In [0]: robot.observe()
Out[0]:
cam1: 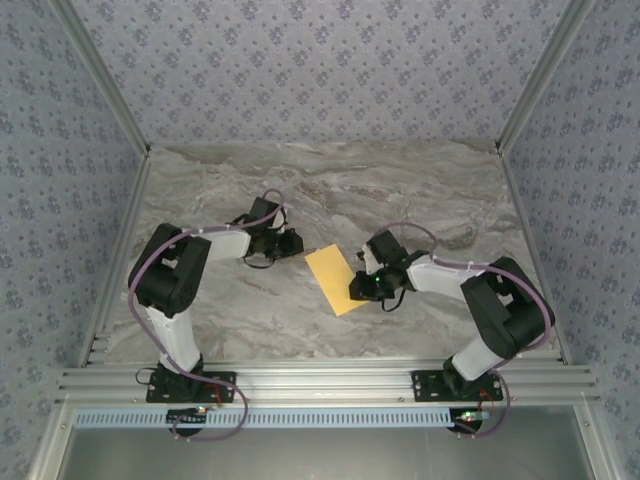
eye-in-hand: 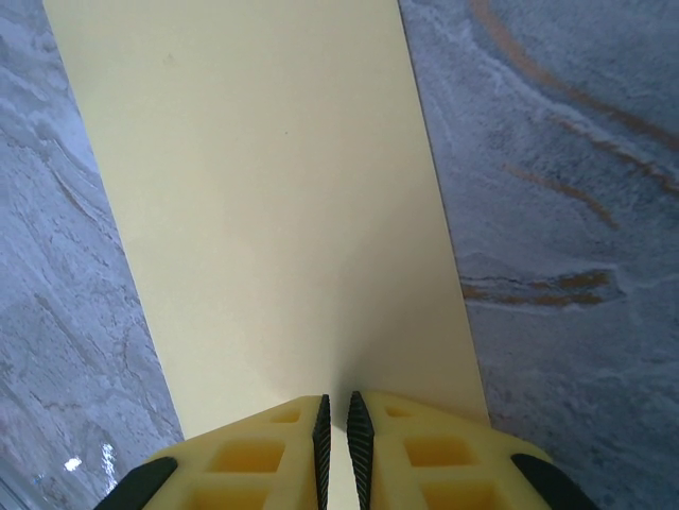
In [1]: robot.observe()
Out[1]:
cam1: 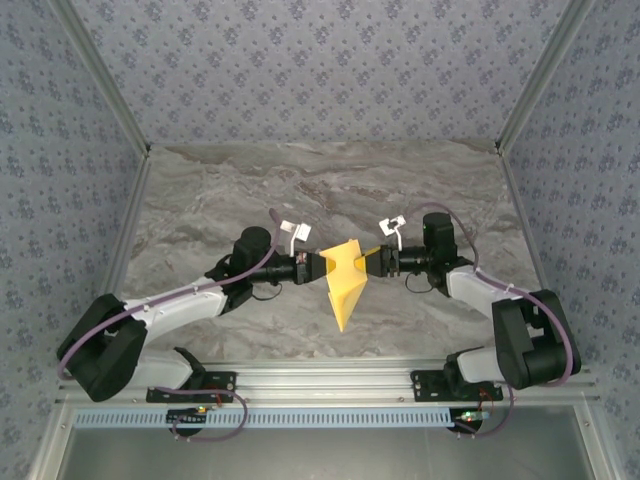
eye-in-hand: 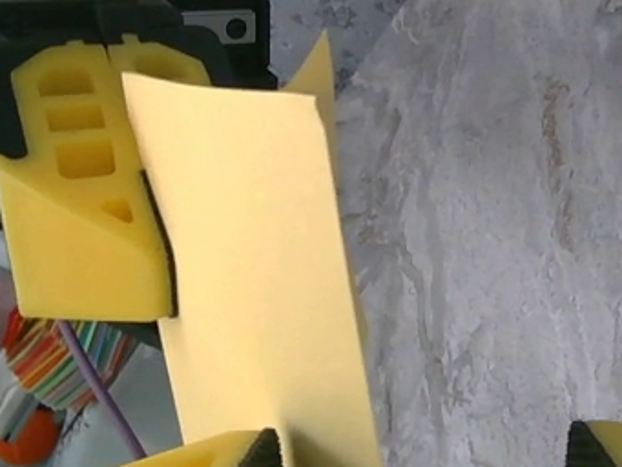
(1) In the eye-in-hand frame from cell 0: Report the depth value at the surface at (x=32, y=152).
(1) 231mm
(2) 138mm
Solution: 2
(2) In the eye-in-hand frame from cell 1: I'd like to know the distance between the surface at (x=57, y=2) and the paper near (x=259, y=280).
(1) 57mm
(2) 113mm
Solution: 2
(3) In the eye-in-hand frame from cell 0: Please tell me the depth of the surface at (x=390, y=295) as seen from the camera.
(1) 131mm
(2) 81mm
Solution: 2
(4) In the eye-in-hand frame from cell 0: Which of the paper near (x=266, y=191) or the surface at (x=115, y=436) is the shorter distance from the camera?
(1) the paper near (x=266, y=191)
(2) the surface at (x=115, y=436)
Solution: 1
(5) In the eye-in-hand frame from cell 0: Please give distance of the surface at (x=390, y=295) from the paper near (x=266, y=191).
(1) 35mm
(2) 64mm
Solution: 1
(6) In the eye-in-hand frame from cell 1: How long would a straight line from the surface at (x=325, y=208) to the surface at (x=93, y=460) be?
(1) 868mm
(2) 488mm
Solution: 1
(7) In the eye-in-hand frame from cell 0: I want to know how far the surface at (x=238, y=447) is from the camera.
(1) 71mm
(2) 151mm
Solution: 1
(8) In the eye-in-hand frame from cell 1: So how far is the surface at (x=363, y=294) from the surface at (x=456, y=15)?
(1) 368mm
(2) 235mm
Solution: 2
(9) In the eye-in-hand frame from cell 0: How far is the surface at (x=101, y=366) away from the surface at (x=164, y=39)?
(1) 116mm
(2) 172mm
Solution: 1
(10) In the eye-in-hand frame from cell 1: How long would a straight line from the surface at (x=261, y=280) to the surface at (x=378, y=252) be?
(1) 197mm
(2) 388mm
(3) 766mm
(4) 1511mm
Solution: 2
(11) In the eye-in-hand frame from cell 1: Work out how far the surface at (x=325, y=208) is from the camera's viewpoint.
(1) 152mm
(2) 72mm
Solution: 2
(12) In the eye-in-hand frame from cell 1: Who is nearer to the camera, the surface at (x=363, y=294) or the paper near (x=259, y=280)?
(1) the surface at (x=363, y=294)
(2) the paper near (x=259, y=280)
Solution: 2
